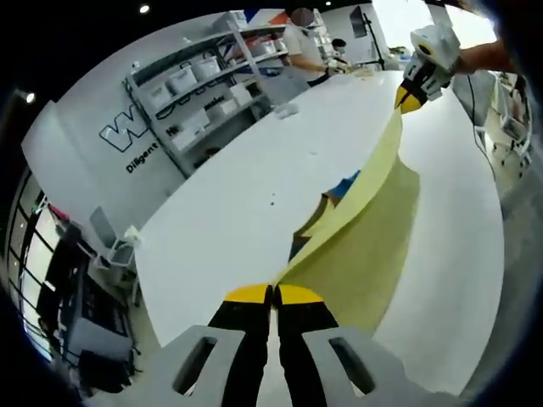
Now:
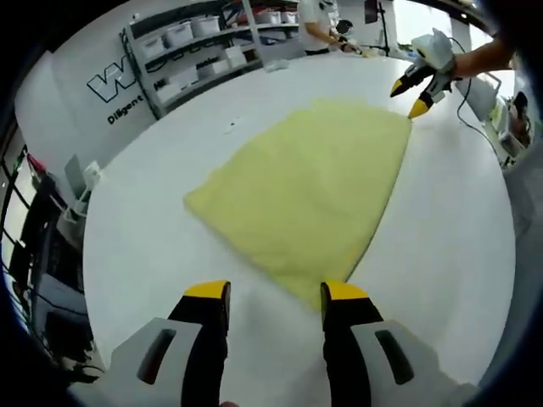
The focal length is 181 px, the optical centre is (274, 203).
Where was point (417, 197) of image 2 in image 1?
[419, 265]
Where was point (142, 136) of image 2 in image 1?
[176, 200]
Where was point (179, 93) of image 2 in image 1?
[194, 139]
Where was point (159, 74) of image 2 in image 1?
[169, 120]
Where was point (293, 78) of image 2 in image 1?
[310, 132]
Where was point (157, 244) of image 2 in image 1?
hidden
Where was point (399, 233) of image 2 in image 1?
[403, 295]
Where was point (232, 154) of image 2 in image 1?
[284, 242]
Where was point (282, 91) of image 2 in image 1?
[306, 156]
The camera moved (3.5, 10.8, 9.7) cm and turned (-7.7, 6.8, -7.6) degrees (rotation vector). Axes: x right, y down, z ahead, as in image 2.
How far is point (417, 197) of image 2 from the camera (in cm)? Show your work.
Same point in image 1: (419, 265)
Lens distortion: too large to triangulate
Depth by eye ~ 15.8 cm
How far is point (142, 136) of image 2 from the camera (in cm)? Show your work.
Same point in image 1: (176, 200)
Lens distortion: too large to triangulate
Depth by eye ~ 57.1 cm
